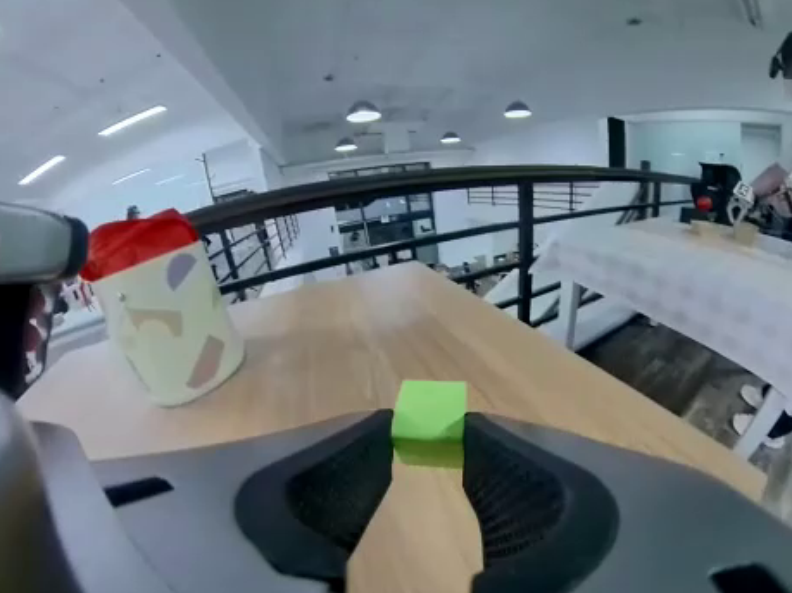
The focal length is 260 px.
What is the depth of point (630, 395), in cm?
22.6
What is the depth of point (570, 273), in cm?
83.0
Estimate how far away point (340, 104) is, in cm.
445.1
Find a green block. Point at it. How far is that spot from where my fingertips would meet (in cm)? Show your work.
Where the fingertips would meet: pixel (414, 411), depth ≈ 10.7 cm
Green block: pixel (432, 421), depth ≈ 9.5 cm
Forward = object depth - fingertip depth = 9.5 - 10.7 = -1.2 cm
Right of the fingertips ≈ 0.8 cm
Down from the fingertips ≈ -0.1 cm
Total distance = sqrt(forward^2 + right^2 + down^2) = sqrt((-1.2)^2 + 0.8^2 + (-0.1)^2) = 1.4 cm
